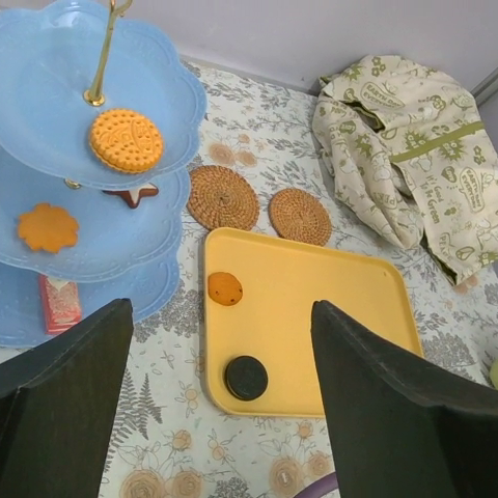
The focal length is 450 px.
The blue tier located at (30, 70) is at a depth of 29 centimeters.
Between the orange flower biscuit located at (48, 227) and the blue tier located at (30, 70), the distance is 11 centimeters.
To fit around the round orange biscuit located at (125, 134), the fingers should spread 5 centimeters.
